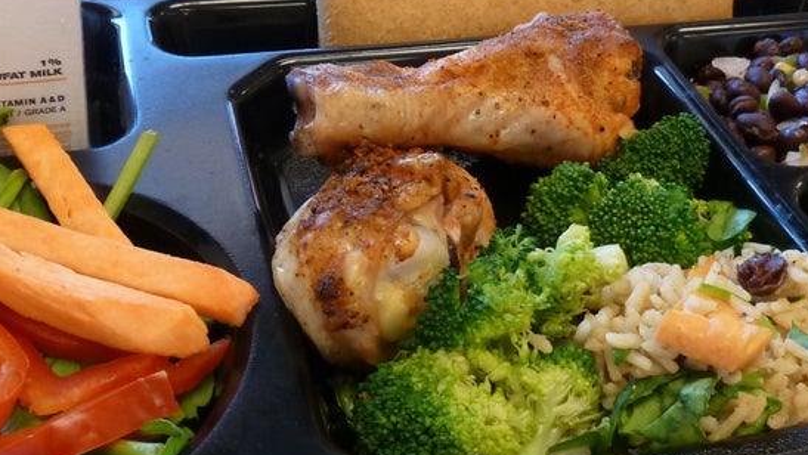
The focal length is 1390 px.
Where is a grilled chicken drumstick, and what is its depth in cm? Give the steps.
Pixel: (485, 96)
Opposite edges: (299, 114), (638, 79)
Span in pixels = sqrt((638 - 299)^2 + (114 - 79)^2) = 341 px
Real span ≈ 9.7 cm
Distance from the camera = focal length * real span / span in pixels = 1390 * 9.7 / 341 = 39.5 cm
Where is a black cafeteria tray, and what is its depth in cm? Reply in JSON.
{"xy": [275, 364], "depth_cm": 32.3}
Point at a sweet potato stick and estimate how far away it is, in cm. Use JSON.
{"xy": [33, 237], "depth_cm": 32.6}
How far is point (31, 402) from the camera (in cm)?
30.5
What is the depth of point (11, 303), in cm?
31.1
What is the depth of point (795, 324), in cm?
33.7
